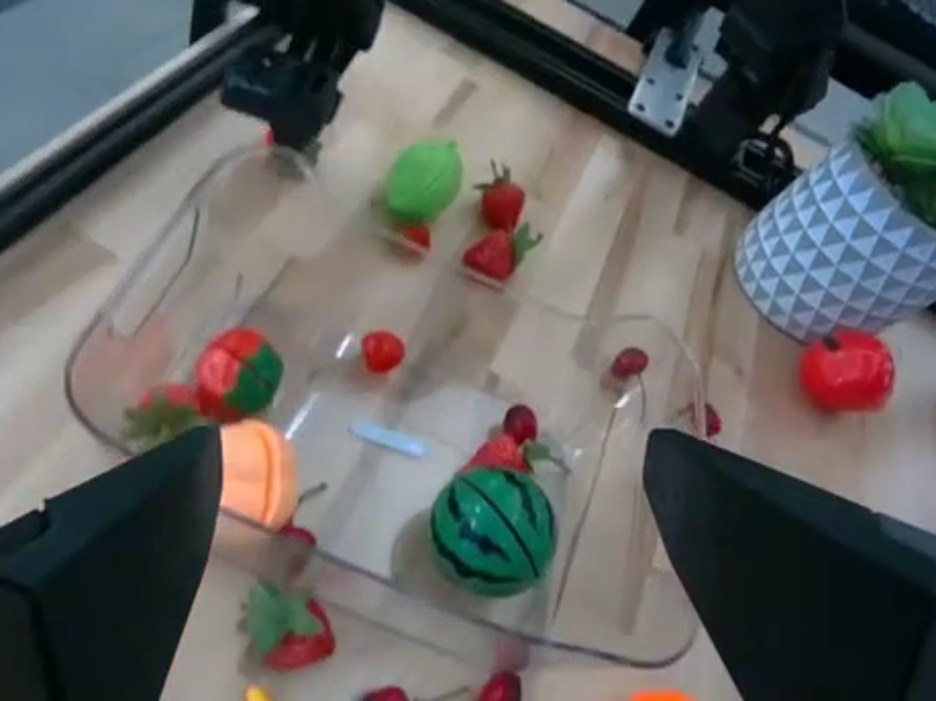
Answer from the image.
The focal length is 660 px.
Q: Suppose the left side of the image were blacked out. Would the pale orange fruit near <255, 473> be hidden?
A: Yes.
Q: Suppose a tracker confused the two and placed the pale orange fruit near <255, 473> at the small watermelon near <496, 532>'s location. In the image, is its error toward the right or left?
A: Right.
